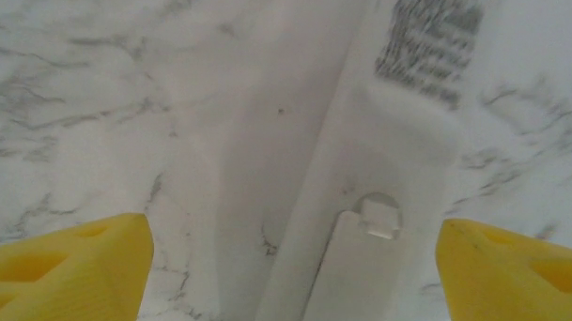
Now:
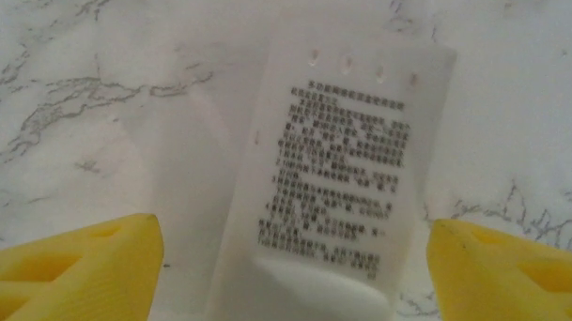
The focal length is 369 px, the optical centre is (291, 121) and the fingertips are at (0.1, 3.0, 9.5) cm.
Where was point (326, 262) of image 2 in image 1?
[421, 92]
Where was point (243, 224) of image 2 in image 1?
[365, 61]
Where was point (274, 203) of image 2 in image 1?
[389, 47]
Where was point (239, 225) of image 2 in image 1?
[361, 64]
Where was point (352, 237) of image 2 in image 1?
[443, 77]
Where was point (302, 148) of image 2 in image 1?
[410, 13]
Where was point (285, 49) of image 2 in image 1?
out of view
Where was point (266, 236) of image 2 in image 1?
[381, 70]
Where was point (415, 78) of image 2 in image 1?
out of view
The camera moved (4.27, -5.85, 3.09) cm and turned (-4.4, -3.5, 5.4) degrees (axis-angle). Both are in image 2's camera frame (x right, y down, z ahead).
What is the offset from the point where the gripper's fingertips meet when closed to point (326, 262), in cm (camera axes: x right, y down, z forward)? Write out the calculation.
Match in image 1: (421, 92)
Lens distortion: small
With the camera's turn undone = (421, 92) rotated by (4.4, 3.5, -5.4) degrees = (444, 49)
Disparity in y = 49 − 262 = -213 px
Pixels from centre = 49 − 121 = -72 px
Depth = (focal length × move down − pixels from centre × move ahead) ÷ disparity = (369 × (-5.85) − (-72) × 3.09) ÷ (-213) = (-2158.65 − (-222.48)) ÷ (-213) = -1936.17 ÷ (-213) = 9.1 cm
Right of the camera = (x − centre x) × depth ÷ focal length = (326 − 291) × 9.1 ÷ 369 = 0.9 cm
Down from the camera = (y − centre y) × depth ÷ focal length = (262 − 121) × 9.1 ÷ 369 = 3.5 cm
Offset = (right, down, depth) − fingertips = (0.9, 3.5, 9.1) − (0.1, 3.0, 9.5) = (0.8, 0.5, -0.4) cm
Between the fingers? yes
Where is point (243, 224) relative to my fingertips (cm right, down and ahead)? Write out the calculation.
Match in image 1: (365, 61)
Lens distortion: small
With the camera's turn undone = (365, 61) rotated by (4.4, 3.5, -5.4) degrees = (383, 22)
Disparity in y = 22 − 224 = -202 px
Pixels from centre = 22 − 121 = -99 px
Depth = (focal length × move down − pixels from centre × move ahead) ÷ disparity = (369 × (-5.85) − (-99) × 3.09) ÷ (-202) = (-2158.65 − (-305.91)) ÷ (-202) = -1852.74 ÷ (-202) = 9.2 cm
Right of the camera = (x − centre x) × depth ÷ focal length = (243 − 291) × 9.2 ÷ 369 = -1.2 cm
Down from the camera = (y − centre y) × depth ÷ focal length = (224 − 121) × 9.2 ÷ 369 = 2.6 cm
Offset = (right, down, depth) − fingertips = (-1.2, 2.6, 9.2) − (0.1, 3.0, 9.5) = (-1.3, -0.4, -0.3) cm
Between the fingers? yes
